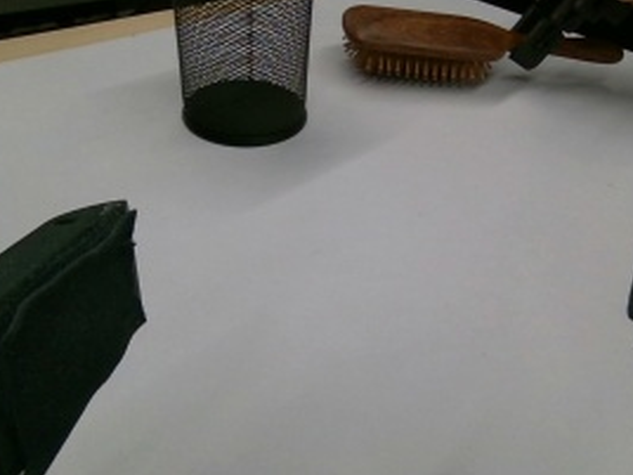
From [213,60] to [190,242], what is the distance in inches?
4.25

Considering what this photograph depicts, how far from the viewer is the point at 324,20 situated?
51.1 cm

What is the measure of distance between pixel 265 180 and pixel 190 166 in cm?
4.6

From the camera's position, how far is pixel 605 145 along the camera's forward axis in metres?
0.358

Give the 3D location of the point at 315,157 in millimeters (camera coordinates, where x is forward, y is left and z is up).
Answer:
(321, 0, 50)

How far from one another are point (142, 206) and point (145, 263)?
1.72 inches

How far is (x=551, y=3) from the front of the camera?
0.398 metres

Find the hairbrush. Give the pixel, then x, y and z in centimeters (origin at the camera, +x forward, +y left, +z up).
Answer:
[419,43], at (37.9, -7.8, 14.7)

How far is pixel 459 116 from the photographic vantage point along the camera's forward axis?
0.376m

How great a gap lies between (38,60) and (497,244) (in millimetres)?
362

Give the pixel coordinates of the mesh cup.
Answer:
(239, 43)

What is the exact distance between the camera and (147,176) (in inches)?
11.65

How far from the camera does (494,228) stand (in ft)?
0.915

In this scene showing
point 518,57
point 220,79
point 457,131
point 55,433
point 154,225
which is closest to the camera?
point 55,433

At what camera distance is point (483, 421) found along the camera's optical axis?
19.2 centimetres

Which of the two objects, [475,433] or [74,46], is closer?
[475,433]

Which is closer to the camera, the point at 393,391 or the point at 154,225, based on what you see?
the point at 393,391

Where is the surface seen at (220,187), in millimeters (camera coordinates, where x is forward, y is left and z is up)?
(291, 53, 28)

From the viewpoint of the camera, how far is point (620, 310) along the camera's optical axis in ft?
0.777
